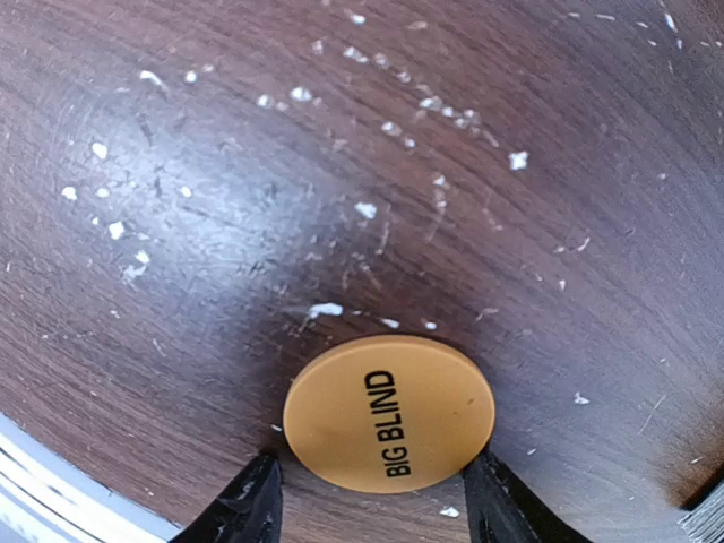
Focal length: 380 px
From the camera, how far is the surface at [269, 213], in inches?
2.7 in
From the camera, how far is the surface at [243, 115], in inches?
2.4 in
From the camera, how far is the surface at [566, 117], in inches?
2.4 in
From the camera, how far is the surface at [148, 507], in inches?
4.1 in
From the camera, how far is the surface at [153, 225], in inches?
2.7 in
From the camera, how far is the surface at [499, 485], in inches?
2.9 in
